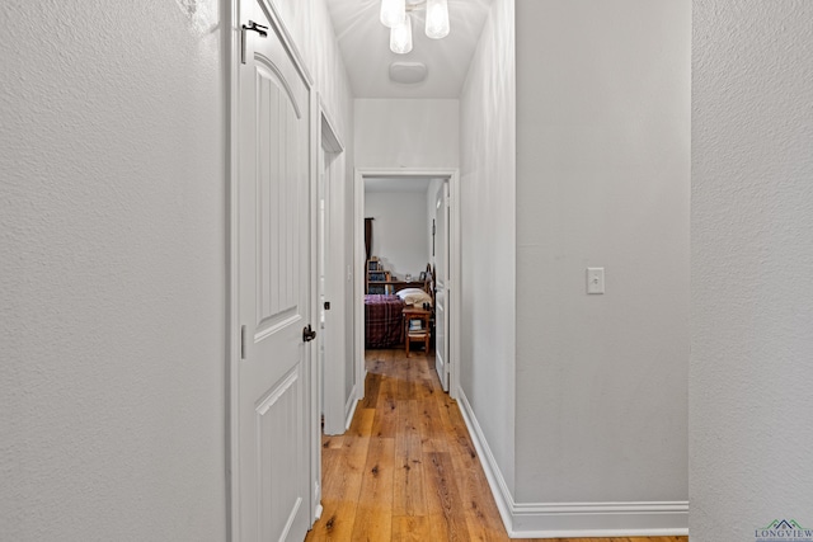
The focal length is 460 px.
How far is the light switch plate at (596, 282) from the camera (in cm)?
194.7
